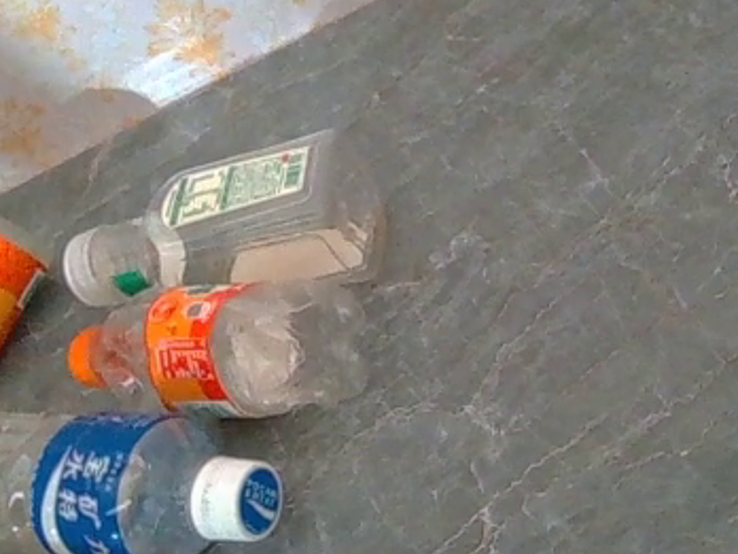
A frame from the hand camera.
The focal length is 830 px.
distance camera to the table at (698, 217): 0.334 metres
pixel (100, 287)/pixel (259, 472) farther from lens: Pixel (100, 287)
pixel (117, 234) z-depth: 0.426 metres
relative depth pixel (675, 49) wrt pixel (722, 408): 0.103 metres
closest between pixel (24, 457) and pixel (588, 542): Pixel (588, 542)
